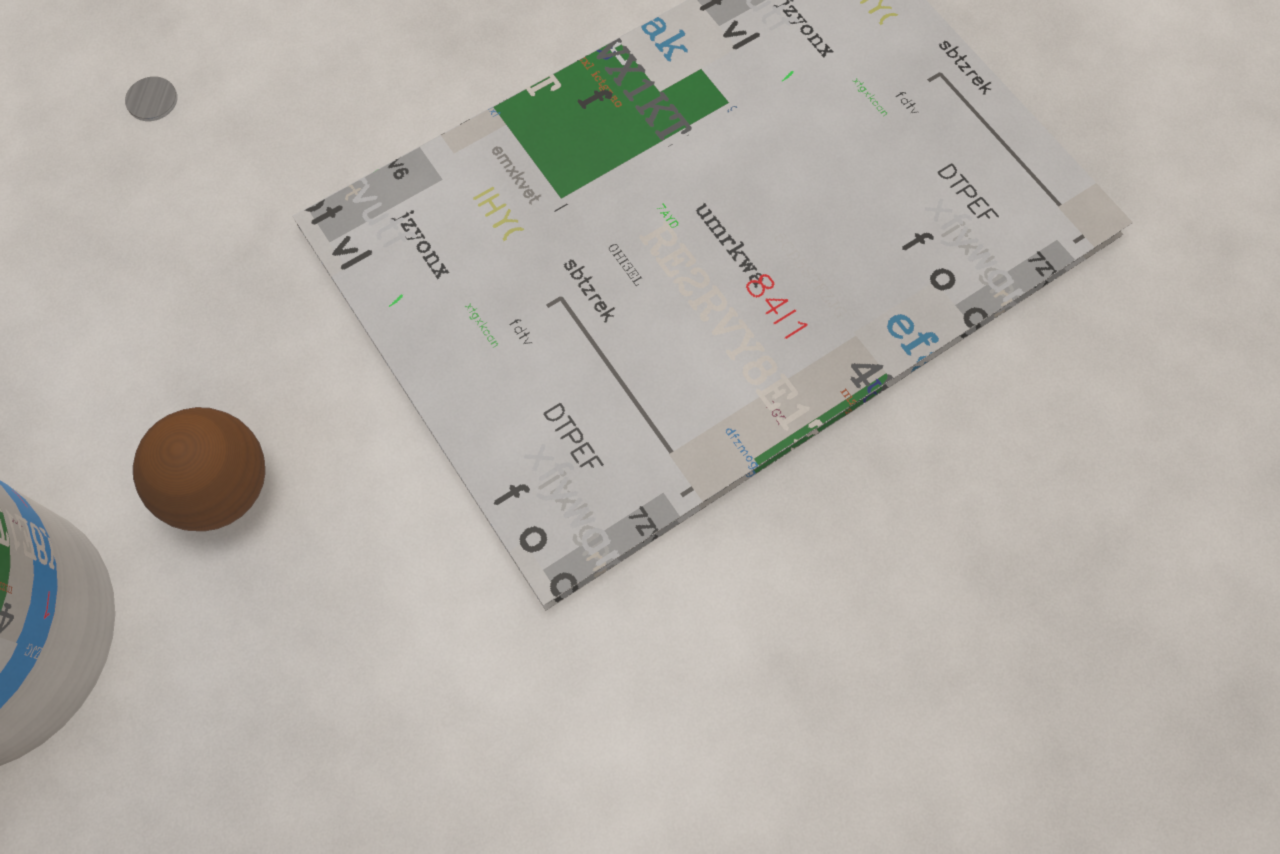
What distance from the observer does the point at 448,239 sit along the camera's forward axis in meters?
0.414

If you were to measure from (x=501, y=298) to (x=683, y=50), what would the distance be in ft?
0.404

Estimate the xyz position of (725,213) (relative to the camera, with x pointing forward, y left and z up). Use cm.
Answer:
(41.7, -3.1, 7.7)

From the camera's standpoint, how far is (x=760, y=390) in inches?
15.49

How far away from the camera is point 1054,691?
0.368 meters

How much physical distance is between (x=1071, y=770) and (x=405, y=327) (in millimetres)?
260

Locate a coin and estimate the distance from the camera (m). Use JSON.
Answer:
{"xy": [151, 98], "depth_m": 0.444}

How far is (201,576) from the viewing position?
38.1cm

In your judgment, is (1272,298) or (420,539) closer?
(420,539)

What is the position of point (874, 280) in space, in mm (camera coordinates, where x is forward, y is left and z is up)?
(408, -82, 51)

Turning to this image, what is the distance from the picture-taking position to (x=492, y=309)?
0.404 meters

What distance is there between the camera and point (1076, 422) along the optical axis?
40.0 centimetres

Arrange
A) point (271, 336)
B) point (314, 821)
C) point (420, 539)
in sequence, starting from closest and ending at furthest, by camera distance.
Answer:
point (314, 821), point (420, 539), point (271, 336)

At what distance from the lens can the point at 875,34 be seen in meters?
0.444

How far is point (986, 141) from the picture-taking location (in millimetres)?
428

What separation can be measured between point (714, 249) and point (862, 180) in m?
0.061

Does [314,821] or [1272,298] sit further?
[1272,298]

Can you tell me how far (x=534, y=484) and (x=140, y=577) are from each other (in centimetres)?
13.2
